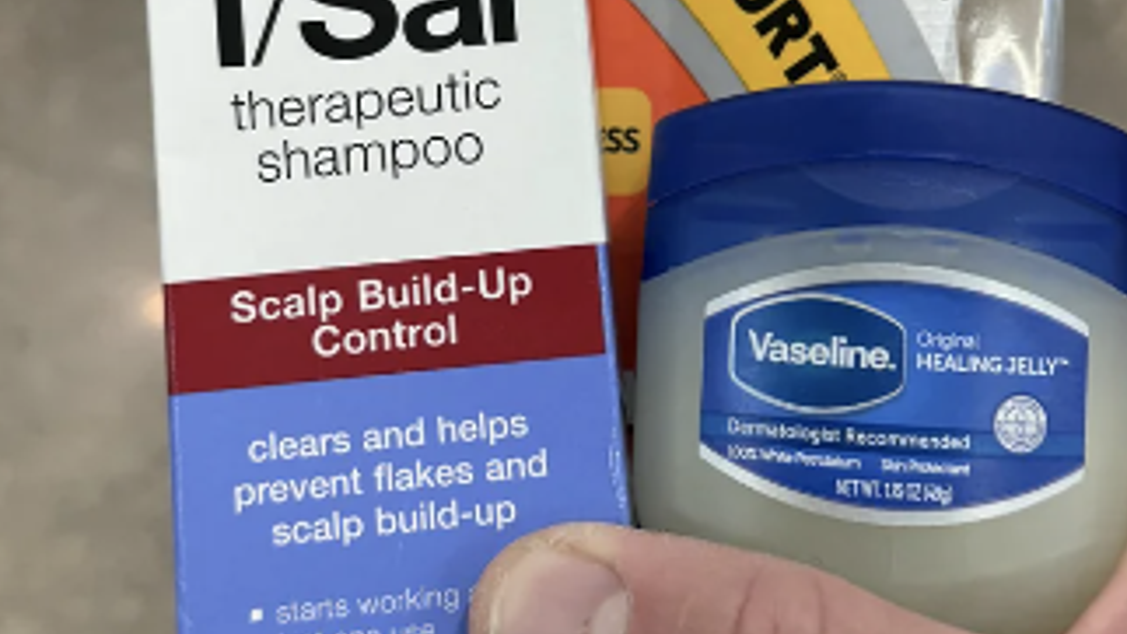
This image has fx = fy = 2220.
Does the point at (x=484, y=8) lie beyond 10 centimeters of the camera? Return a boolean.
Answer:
True
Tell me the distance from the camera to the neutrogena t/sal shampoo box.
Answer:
Its depth is about 25 centimeters.
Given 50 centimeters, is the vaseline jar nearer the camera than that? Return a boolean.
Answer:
True
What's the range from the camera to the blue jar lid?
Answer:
25 centimeters from the camera.
